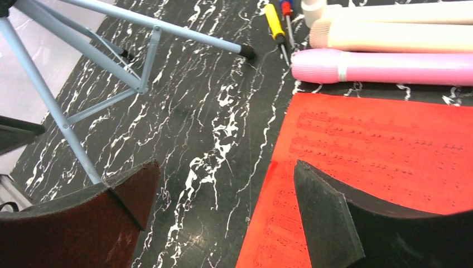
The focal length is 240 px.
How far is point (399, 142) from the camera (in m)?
0.27
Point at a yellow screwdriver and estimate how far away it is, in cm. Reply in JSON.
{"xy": [278, 33], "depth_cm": 38.6}
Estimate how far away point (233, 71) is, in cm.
41.8
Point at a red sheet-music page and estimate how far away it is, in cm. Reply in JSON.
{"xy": [390, 145], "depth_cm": 26.8}
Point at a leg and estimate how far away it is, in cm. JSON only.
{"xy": [43, 91], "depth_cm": 31.7}
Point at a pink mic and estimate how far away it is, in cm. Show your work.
Position in the image: (322, 65)
Endpoints: (382, 53), (382, 82)
Size in the image = 82 - 53 = 29 px
Real size ≈ 3.3 cm
Distance from the camera = focal length · real size / size in the image = 240 · 3.3 / 29 = 27.3 cm
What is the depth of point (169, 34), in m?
0.55
